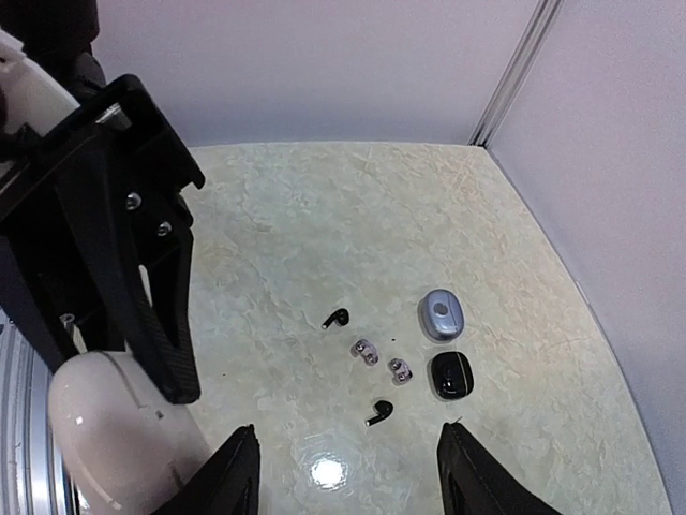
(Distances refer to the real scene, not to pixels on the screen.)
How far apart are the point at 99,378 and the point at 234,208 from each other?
1.364 feet

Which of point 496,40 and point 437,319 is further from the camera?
point 496,40

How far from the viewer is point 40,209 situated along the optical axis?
9.2 cm

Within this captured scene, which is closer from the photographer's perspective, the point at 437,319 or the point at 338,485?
the point at 338,485

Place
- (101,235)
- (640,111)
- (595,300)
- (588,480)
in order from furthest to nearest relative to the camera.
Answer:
(595,300), (640,111), (588,480), (101,235)

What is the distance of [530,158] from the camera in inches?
24.18

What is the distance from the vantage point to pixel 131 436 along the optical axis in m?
0.06

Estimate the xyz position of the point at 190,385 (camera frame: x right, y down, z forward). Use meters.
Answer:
(-0.043, 0.036, 0.092)

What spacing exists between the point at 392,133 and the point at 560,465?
61.9 cm

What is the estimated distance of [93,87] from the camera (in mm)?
138

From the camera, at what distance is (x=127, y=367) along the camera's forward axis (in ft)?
0.25

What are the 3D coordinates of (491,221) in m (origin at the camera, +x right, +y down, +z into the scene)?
(0.238, -0.056, 0.560)

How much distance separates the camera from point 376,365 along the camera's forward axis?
14.81 inches

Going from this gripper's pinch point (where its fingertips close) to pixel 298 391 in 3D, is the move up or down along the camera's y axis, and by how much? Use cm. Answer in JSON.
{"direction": "down", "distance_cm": 8.0}

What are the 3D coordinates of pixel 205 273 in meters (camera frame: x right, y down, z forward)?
(-0.159, 0.020, 0.397)

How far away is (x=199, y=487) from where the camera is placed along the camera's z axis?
0.201 feet

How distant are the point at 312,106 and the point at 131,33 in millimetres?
318

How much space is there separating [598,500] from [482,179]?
55.1cm

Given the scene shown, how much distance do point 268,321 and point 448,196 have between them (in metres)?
0.35

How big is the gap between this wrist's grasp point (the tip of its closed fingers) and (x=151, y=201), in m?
0.10

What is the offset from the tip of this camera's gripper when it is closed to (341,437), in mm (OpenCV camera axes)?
(-4, 121, 229)

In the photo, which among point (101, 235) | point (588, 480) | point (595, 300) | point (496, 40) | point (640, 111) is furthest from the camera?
point (496, 40)

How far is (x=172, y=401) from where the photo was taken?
82 mm

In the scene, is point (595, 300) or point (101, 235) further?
point (595, 300)

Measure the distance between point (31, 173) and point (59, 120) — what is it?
0.079 feet

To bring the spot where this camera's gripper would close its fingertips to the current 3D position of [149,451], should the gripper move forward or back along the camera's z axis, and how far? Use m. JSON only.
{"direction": "back", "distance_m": 0.029}

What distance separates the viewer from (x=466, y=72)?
23.53 inches
